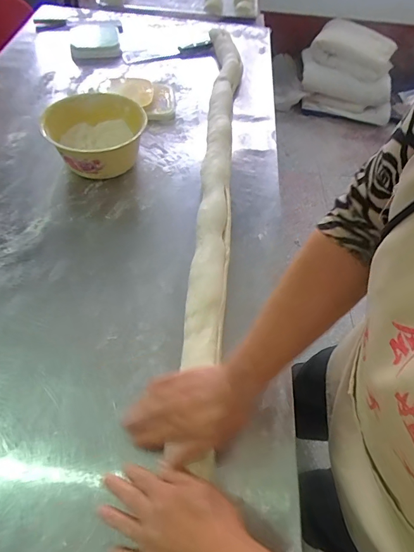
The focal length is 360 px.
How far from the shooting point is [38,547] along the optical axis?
1.348 feet

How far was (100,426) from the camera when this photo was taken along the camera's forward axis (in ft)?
1.592

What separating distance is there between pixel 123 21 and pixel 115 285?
3.455 ft

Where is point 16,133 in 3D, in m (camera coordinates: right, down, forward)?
(-0.440, -0.328, 0.840)

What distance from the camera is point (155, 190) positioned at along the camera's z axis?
2.466 ft

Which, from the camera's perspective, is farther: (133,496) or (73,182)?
(73,182)

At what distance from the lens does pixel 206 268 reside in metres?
0.588

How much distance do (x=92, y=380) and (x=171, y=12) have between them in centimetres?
137.7

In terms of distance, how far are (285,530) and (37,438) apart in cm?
32.7

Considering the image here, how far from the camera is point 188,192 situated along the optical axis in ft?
2.461

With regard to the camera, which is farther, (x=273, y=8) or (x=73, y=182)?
(x=273, y=8)

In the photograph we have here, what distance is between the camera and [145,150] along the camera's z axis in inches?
32.31

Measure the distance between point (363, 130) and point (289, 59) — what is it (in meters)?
0.745

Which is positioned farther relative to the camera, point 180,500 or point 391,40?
point 391,40

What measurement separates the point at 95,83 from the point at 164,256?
64.4 centimetres

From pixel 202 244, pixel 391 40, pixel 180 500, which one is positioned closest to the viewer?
pixel 180 500

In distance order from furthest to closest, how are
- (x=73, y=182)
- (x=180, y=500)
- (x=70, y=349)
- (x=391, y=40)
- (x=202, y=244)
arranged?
(x=391, y=40)
(x=73, y=182)
(x=202, y=244)
(x=70, y=349)
(x=180, y=500)

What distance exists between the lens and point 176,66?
106.2cm

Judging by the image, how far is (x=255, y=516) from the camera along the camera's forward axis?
0.442 metres

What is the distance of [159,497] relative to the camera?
15.46 inches

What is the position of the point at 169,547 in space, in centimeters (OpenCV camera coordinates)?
(-3.6, 26.4, 35.4)

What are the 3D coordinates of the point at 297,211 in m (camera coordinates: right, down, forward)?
(0.447, -0.321, 1.805)

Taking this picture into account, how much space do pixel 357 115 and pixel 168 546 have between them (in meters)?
2.547
